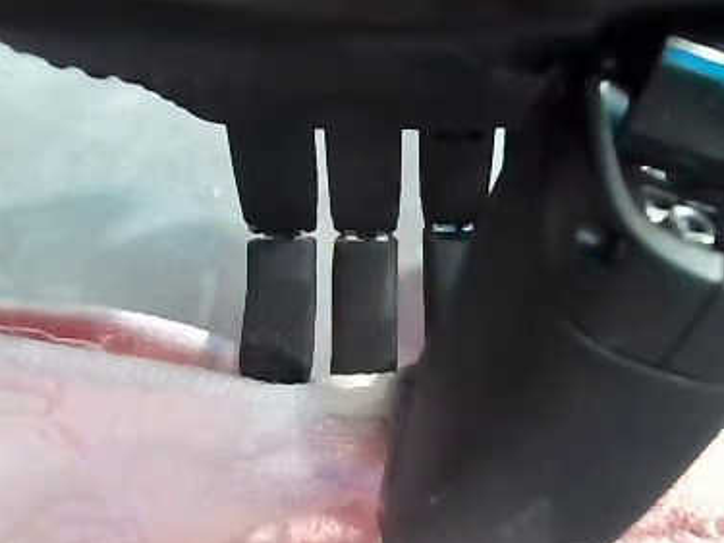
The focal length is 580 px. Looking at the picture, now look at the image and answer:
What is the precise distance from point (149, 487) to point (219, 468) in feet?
0.084

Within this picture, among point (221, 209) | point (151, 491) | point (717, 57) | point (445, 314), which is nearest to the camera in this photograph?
point (717, 57)

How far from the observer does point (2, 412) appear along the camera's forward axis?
183 mm

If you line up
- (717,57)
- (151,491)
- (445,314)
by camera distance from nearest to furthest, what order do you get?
(717,57) < (445,314) < (151,491)

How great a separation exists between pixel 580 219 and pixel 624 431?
0.075 ft

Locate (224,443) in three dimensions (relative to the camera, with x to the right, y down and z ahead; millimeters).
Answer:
(-33, 42, 148)

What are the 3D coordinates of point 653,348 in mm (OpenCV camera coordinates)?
(26, 7, 48)

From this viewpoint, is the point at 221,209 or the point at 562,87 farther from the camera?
the point at 221,209

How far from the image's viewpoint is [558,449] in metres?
0.060

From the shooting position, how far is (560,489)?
6.3 centimetres

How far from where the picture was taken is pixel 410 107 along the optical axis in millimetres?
69

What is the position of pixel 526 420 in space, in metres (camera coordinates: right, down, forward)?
(0.018, 0.016, 0.060)

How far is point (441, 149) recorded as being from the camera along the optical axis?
0.398 feet

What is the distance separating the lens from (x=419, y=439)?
7.9 centimetres

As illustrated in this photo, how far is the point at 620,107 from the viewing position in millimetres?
49

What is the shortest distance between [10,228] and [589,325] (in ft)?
1.061

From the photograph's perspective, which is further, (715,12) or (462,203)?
(462,203)

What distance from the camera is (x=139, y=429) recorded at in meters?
0.164

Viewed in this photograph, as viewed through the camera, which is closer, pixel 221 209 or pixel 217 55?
pixel 217 55

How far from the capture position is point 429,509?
3.13 inches

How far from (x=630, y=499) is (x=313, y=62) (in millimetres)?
58

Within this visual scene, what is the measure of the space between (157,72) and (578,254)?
0.159 ft
